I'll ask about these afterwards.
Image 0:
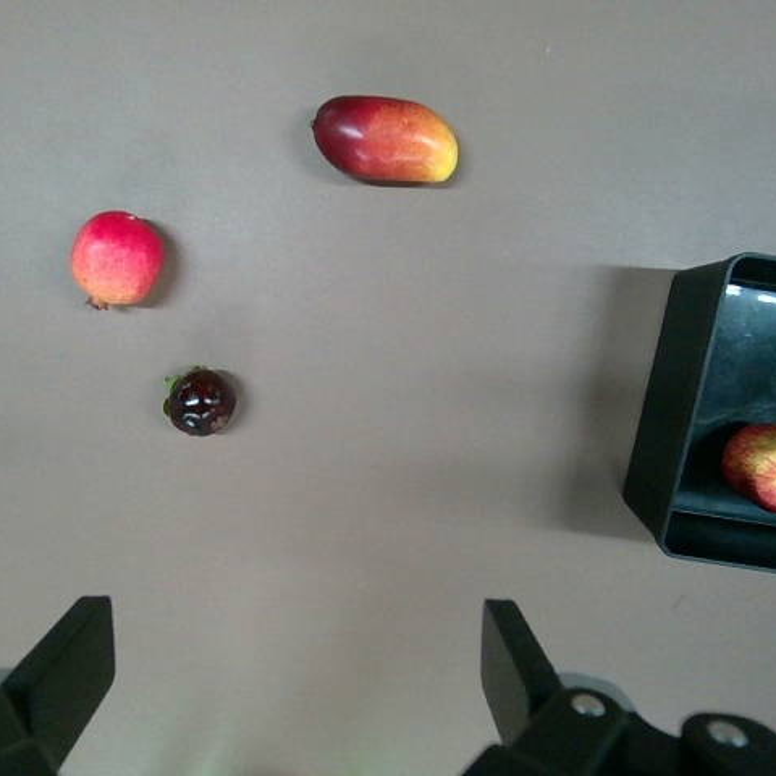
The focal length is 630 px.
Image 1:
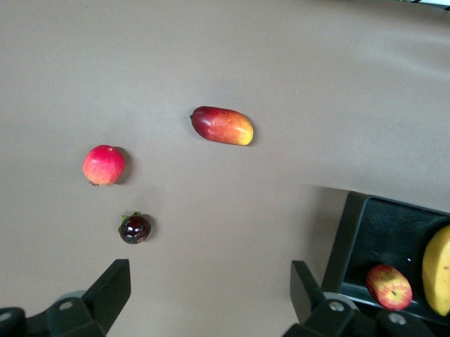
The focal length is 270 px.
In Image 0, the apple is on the right.
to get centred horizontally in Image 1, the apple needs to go left.
